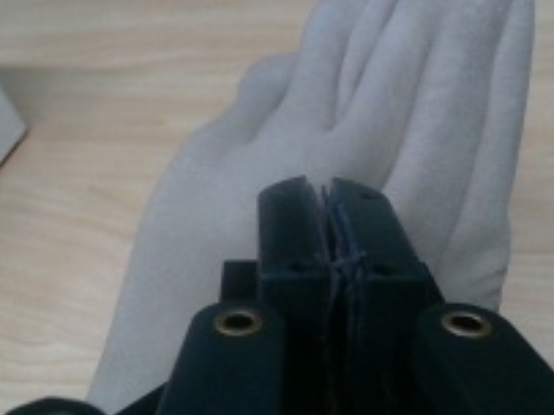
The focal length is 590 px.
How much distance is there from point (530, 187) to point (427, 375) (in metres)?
0.233

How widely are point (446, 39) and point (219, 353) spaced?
9.8cm

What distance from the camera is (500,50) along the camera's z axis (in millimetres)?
136

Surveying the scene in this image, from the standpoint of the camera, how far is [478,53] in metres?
0.132

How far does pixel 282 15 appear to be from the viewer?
42.0 centimetres

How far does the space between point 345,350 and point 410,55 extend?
0.258ft

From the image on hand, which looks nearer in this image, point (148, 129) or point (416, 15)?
point (416, 15)

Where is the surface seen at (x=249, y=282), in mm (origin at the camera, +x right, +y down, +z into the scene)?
(-4, 11, 87)

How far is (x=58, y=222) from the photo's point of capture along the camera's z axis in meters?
0.325

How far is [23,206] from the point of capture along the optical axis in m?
0.340

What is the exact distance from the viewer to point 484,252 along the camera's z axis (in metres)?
0.120

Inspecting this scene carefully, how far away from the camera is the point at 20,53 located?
0.460m

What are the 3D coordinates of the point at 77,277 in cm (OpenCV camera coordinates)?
(-10.0, 3.5, 29.5)

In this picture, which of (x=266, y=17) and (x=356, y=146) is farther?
(x=266, y=17)

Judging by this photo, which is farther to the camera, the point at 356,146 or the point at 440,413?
the point at 356,146

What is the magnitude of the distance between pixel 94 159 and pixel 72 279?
89 millimetres

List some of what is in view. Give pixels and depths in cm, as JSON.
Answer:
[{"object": "lifted glove", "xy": [388, 110], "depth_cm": 12.6}]

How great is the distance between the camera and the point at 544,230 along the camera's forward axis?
26.1cm
